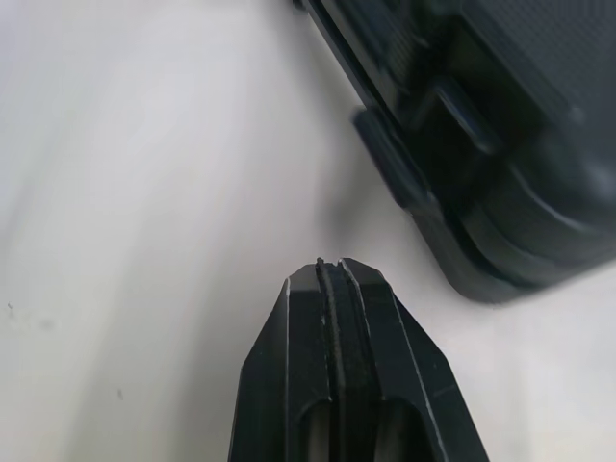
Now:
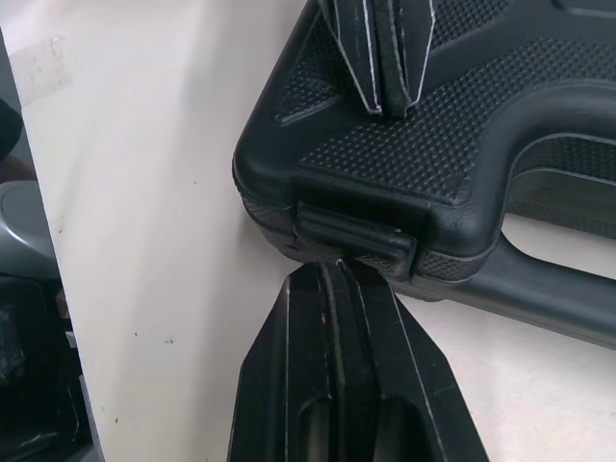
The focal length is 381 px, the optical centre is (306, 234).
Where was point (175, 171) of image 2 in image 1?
[59, 123]
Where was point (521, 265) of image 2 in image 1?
moved
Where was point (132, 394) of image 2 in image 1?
out of view
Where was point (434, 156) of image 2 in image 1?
moved
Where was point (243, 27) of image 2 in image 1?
out of view
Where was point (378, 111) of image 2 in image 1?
moved
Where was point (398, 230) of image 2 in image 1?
moved
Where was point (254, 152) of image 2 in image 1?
moved
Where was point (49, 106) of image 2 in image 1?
out of view
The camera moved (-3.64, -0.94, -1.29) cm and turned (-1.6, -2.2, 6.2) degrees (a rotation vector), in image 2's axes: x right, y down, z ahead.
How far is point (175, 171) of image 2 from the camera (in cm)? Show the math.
Match in image 1: (59, 123)
Lens distortion: small
Corrected for the turn = (59, 123) rotated by (1.6, 2.2, -6.2) degrees = (67, 140)
Shift in x = 67 − 175 = -108 px
Pixels from centre = 67 − 306 = -239 px
Depth = (focal length × move right − pixels from centre × move ahead) ÷ shift = (381 × (-3.64) − (-239) × (-1.29)) ÷ (-108) = (-1386.84 − 308.31) ÷ (-108) = -1695.15 ÷ (-108) = 15.7 cm
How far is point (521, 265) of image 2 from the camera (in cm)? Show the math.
Match in image 1: it moved, so can't triangulate
Estimated depth ≈ 8.5 cm
